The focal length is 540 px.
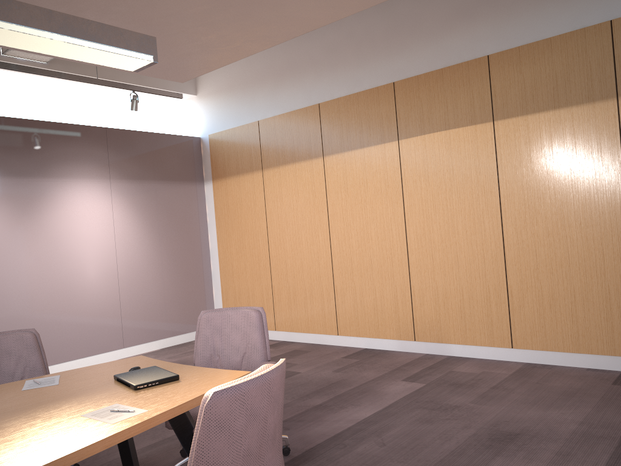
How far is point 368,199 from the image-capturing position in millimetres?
6322

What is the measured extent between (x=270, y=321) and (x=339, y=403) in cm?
312

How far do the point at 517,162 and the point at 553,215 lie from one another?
2.02 feet

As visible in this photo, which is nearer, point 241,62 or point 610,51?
point 610,51

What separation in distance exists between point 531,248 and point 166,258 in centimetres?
486

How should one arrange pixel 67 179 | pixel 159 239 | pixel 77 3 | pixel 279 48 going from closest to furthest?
1. pixel 77 3
2. pixel 67 179
3. pixel 279 48
4. pixel 159 239

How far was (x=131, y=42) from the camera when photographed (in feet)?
9.06

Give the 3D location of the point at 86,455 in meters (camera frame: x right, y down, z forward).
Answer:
(-0.77, 0.77, 1.86)

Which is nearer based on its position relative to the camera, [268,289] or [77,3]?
[77,3]

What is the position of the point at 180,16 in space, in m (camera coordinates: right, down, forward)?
(-0.96, -1.59, 3.96)

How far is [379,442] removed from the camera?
358 cm

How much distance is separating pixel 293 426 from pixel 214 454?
7.93ft

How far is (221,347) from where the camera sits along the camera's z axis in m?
3.64

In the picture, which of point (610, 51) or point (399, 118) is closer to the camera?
point (610, 51)

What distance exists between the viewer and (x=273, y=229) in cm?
735

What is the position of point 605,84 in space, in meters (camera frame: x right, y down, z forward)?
(2.56, -1.29, 4.67)

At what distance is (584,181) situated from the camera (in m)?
4.82

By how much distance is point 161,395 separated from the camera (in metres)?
2.42

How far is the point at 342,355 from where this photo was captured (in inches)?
244

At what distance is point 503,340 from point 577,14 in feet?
10.2

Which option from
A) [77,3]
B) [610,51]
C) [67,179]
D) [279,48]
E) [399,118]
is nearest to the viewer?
[77,3]

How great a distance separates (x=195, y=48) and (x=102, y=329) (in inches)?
156

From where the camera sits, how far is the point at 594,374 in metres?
4.68
